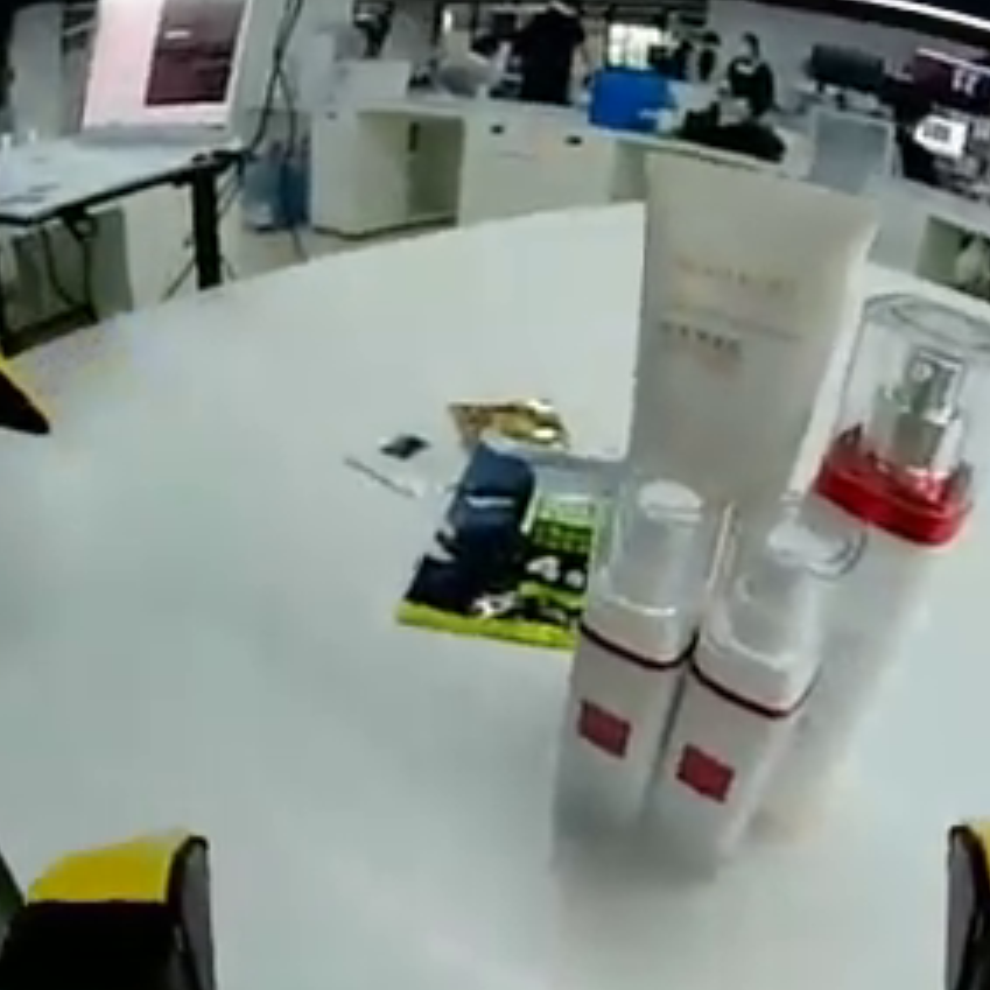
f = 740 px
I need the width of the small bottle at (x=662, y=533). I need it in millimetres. 26 millimetres
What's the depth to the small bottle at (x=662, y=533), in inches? 6.4 inches
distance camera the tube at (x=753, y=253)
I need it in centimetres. 17.2 centimetres
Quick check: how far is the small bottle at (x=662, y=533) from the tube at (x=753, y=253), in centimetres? 7.3 centimetres
